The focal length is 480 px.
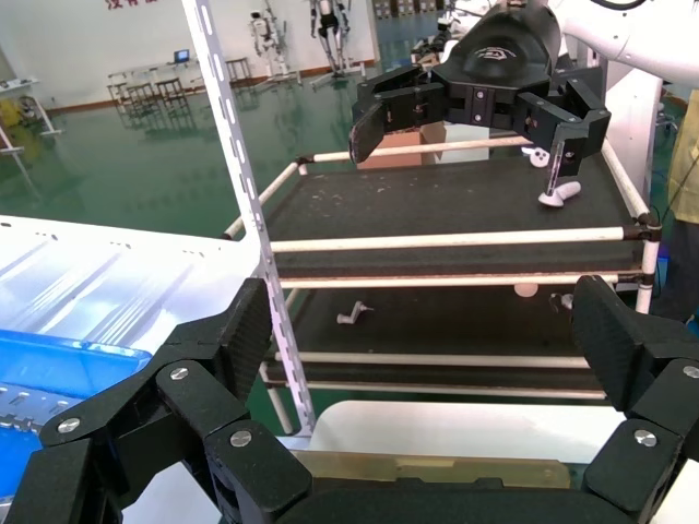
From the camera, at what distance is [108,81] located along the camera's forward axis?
644.4cm

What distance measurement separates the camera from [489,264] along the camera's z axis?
1.087 m

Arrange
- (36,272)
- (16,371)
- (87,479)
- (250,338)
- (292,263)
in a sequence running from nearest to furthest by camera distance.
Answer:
(87,479) → (250,338) → (16,371) → (36,272) → (292,263)

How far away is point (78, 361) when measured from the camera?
0.424 m

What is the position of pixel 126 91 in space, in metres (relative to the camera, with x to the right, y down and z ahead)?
(-2.895, -2.231, 6.476)

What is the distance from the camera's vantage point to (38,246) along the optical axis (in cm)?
71.8

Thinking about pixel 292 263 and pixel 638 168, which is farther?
pixel 638 168

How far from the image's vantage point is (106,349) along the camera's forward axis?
16.17 inches

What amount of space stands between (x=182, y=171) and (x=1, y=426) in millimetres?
4630

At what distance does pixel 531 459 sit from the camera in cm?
63.1

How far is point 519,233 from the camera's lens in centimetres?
105.8

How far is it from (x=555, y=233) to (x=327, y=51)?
5936 millimetres

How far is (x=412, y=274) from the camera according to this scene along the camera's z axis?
1145 mm

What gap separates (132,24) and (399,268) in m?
6.371

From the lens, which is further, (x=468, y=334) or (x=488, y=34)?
(x=468, y=334)

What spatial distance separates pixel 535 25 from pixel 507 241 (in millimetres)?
783

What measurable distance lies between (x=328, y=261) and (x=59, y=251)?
626mm

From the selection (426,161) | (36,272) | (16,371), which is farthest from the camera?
(426,161)

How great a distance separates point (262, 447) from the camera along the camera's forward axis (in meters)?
0.086

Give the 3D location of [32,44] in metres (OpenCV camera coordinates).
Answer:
(-3.906, -2.699, 6.248)

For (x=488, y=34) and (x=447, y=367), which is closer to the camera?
(x=488, y=34)

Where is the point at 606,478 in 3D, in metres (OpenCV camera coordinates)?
(0.041, 0.035, 0.072)

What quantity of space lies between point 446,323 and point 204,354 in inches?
55.40
